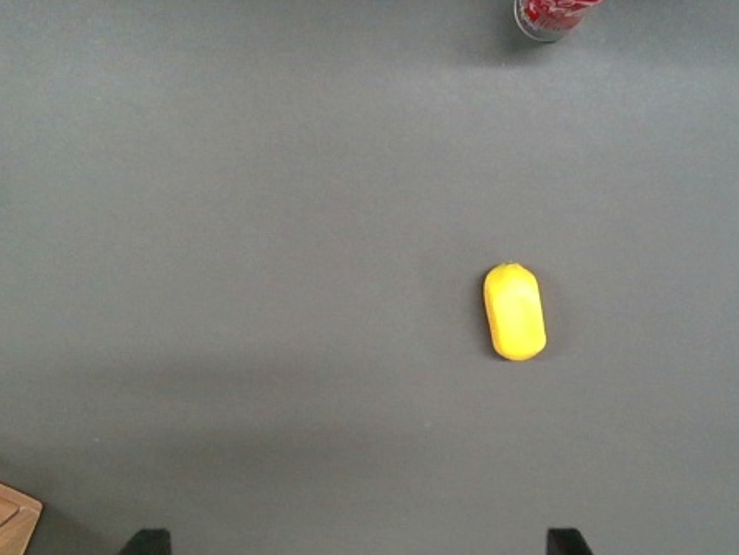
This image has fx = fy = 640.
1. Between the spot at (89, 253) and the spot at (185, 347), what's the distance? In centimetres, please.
They're about 11.4cm apart.
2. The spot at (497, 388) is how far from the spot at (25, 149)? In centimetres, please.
~45.2cm
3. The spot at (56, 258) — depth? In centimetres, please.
Close to 56.0cm.
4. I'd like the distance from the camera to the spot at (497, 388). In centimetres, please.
The camera is 56.3cm from the spot at (497, 388).
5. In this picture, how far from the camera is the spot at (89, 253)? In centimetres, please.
It's 55.8cm away.
